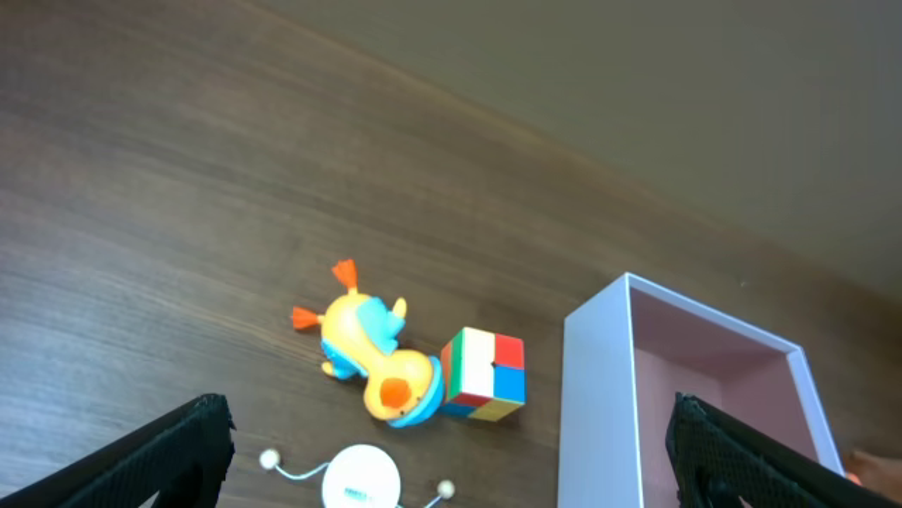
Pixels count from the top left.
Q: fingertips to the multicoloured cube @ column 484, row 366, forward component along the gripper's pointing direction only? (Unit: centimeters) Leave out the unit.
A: 18.6
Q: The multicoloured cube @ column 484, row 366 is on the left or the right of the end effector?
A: right
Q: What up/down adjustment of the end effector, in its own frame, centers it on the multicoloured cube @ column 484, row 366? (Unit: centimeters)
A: down 14.2
